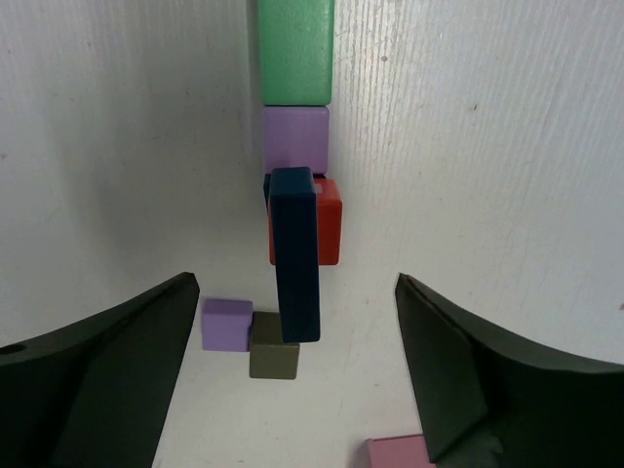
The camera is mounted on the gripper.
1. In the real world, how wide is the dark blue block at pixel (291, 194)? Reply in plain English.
To fit around the dark blue block at pixel (291, 194), the fingers should spread 1.4 cm.
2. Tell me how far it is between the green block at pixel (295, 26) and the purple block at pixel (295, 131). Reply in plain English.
The vector from the green block at pixel (295, 26) to the purple block at pixel (295, 131) has a length of 4.0 cm.
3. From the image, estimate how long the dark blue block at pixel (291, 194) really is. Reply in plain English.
The actual length of the dark blue block at pixel (291, 194) is close to 6.4 cm.
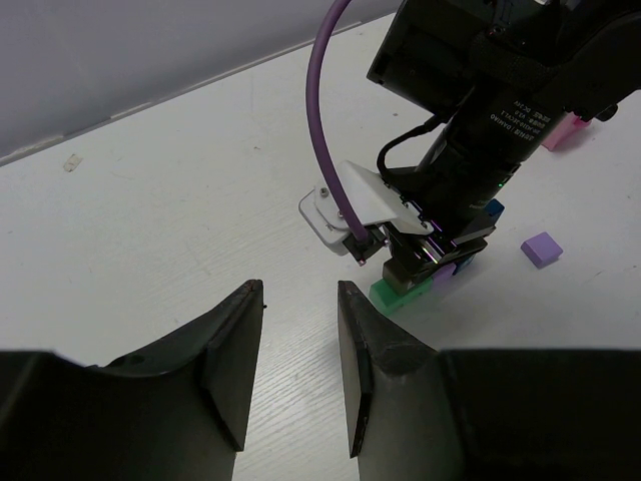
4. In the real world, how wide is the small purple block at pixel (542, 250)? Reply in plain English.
To fit around the small purple block at pixel (542, 250), the fingers should spread 3.3 cm.
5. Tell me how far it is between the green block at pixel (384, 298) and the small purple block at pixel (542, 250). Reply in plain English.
The vector from the green block at pixel (384, 298) to the small purple block at pixel (542, 250) has a length of 19.1 cm.
